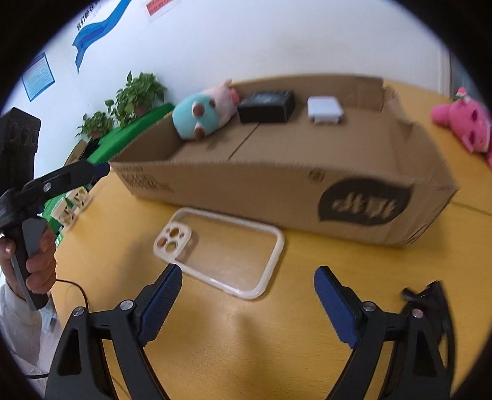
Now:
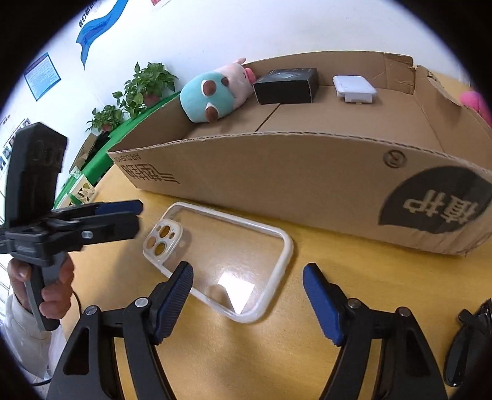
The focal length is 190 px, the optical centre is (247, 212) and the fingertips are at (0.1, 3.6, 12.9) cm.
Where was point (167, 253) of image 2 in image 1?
[178, 250]
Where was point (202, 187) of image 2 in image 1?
[195, 197]
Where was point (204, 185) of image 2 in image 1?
[197, 195]
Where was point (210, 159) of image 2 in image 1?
[199, 177]
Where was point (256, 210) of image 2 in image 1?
[245, 214]
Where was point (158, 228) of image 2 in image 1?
[168, 230]
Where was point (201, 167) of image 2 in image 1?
[193, 182]
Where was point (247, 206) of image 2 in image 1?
[238, 211]
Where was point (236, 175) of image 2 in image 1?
[218, 188]
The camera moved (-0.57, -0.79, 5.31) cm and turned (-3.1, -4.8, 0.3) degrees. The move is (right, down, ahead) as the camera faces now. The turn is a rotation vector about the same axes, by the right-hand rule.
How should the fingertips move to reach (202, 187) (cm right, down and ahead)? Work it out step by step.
Match in image 1: (195, 197)
Lens distortion: small
Without the rotation = (195, 197) rotated by (3.1, 4.8, -0.3) degrees = (211, 187)
Disparity in x = 211 - 202 = 9 px, too small to triangulate
Depth by eye: about 16.2 cm
Right of the camera: about -4.0 cm
Down from the camera: about -2.2 cm
Offset = (right, down, depth) - fingertips = (-4.0, -2.2, 16.2) - (0.1, 3.6, 12.9) = (-4.1, -5.8, 3.3) cm
Between the fingers? no
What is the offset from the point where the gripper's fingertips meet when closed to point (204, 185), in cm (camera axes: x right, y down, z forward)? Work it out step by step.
Match in image 1: (197, 195)
Lens distortion: small
Without the rotation = (197, 195) rotated by (3.1, 4.8, -0.3) degrees = (213, 185)
Disparity in x = 213 - 204 = 9 px, too small to triangulate
Depth by eye: about 15.5 cm
Right of the camera = (x - centre x) * depth / focal length = (204 - 247) * 15.5 / 190 = -3.5 cm
Down from the camera = (y - centre y) * depth / focal length = (185 - 212) * 15.5 / 190 = -2.2 cm
Offset = (right, down, depth) - fingertips = (-3.5, -2.2, 15.5) - (0.1, 3.6, 12.9) = (-3.6, -5.8, 2.6) cm
Between the fingers? no
